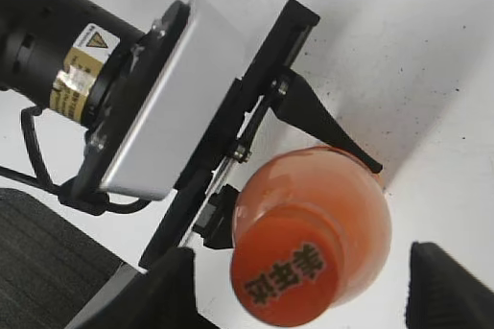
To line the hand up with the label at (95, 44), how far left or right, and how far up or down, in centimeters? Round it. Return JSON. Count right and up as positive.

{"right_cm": -9, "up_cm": 4}

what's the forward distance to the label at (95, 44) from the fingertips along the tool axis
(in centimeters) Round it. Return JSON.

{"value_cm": 12}

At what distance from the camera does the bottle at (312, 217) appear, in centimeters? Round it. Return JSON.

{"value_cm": 12}

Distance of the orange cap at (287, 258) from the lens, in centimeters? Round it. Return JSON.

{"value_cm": 12}

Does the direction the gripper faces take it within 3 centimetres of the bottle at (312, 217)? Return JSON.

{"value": true}

